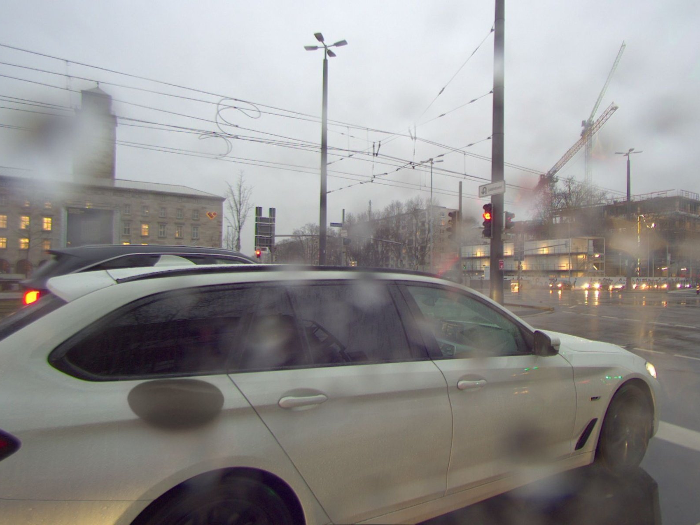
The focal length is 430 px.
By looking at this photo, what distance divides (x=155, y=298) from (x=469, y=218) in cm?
1372

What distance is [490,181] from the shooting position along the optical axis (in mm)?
14218

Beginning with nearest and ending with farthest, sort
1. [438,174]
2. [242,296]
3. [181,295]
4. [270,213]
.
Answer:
[181,295] → [242,296] → [438,174] → [270,213]

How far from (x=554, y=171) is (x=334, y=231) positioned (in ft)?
41.0

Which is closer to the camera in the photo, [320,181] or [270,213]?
[320,181]

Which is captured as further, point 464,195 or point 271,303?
point 464,195

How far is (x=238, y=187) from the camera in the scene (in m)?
22.2

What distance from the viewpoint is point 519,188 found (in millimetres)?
13863

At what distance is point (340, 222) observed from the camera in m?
23.3

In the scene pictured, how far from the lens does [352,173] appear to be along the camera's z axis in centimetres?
2301

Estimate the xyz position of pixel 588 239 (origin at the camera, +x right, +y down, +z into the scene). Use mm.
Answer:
(42819, -4008, 74870)

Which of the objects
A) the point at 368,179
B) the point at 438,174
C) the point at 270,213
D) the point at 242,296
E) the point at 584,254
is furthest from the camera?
the point at 584,254

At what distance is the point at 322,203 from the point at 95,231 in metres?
36.3

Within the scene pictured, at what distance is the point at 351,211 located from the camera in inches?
915

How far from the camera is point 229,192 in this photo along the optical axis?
2187cm

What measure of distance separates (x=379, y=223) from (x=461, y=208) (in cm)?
873

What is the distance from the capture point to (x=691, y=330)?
31.9 ft

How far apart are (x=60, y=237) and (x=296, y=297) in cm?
5443

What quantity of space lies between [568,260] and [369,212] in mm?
61370

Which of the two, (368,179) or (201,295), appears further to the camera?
(368,179)

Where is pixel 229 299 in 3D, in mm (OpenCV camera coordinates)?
(-568, 168, 2086)

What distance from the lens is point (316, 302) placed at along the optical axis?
7.45ft

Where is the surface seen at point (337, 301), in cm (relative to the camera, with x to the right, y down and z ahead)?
(-7, 20, 231)
